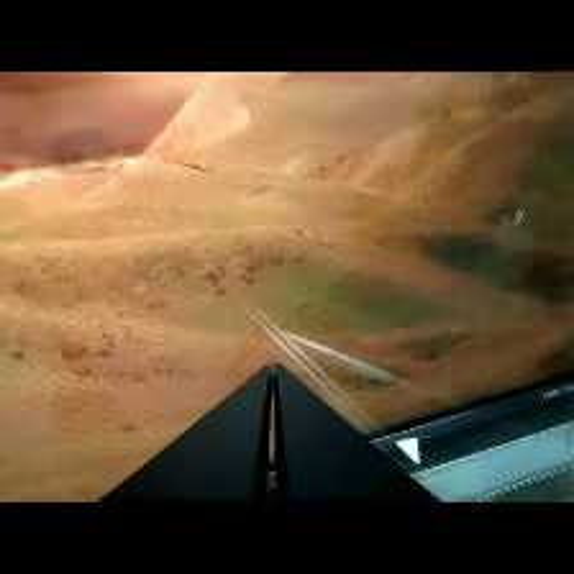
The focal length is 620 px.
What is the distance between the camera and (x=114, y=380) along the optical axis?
33.2cm

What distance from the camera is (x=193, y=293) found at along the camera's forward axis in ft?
1.090

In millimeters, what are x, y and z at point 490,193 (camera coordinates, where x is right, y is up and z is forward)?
(135, 63, 374)

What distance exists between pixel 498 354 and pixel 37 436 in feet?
0.958

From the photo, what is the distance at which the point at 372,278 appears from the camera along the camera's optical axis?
365 mm

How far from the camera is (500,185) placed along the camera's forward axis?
1.229 feet

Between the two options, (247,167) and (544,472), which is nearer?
(247,167)

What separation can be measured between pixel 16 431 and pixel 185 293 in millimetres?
115

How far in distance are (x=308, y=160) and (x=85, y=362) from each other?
0.527 ft

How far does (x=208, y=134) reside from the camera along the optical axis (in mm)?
313

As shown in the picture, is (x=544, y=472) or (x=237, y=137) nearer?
(x=237, y=137)

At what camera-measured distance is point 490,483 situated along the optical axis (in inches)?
17.43

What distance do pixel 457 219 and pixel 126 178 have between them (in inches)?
7.73

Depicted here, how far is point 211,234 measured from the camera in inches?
12.84

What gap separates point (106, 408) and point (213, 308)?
0.262 feet

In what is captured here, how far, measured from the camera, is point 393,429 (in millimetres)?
402

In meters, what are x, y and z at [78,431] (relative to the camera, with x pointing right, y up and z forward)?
(-0.103, -0.073, 0.335)

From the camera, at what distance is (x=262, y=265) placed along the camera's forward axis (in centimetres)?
34.0

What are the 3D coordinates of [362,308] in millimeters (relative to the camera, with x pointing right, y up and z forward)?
(57, -7, 368)

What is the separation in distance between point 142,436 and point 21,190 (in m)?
0.148
